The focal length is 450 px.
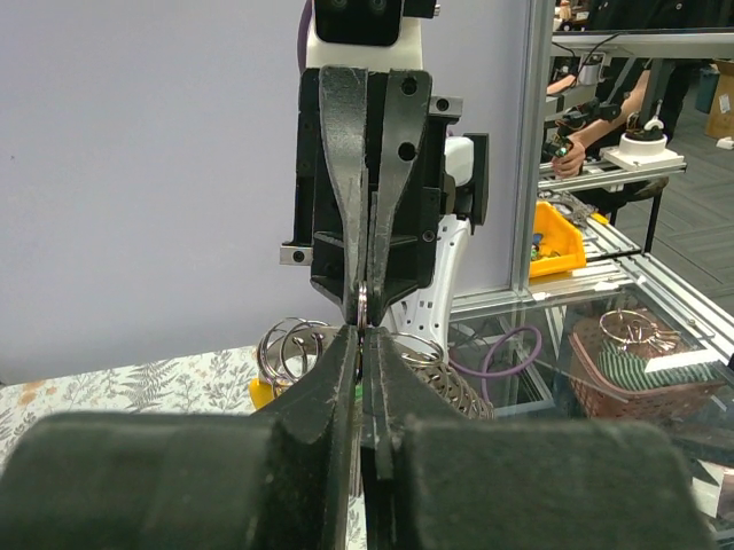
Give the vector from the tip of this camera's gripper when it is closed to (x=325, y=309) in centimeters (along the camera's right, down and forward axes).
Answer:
(-8.1, 3.7, 70.3)

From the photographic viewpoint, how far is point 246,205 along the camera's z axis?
72.9 cm

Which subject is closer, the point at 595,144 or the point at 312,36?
the point at 312,36

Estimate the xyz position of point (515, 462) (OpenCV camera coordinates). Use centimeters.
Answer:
(1.0, 1.3, 3.1)

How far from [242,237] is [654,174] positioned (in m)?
1.117

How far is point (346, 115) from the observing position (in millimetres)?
190

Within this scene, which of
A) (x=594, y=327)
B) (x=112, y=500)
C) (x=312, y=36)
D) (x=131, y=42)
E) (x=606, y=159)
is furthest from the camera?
(x=606, y=159)

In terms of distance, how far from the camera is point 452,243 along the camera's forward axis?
0.556 meters

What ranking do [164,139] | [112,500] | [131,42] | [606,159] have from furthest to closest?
[606,159]
[164,139]
[131,42]
[112,500]

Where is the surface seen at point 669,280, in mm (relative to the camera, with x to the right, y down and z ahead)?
(567, -1, 835)

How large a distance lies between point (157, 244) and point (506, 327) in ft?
2.020

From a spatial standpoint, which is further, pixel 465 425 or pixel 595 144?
pixel 595 144

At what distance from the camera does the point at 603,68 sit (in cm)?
84.0

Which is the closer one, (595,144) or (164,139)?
(164,139)

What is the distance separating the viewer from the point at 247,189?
71.5 centimetres

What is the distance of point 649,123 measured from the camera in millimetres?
1211

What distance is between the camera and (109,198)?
697 mm

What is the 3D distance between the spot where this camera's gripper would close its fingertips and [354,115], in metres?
0.099

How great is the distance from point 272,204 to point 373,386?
67.8 cm

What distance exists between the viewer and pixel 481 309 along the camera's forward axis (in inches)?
32.68

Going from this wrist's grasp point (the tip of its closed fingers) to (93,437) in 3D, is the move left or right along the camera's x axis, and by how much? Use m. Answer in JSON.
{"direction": "left", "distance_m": 0.016}

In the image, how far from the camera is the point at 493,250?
828 millimetres

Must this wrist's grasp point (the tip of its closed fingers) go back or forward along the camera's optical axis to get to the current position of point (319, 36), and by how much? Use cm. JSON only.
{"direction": "forward", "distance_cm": 6.1}

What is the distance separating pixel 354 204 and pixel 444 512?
0.479 ft

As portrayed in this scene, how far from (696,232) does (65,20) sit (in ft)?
9.947

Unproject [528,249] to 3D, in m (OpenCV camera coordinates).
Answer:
(0.290, -0.058, 0.814)
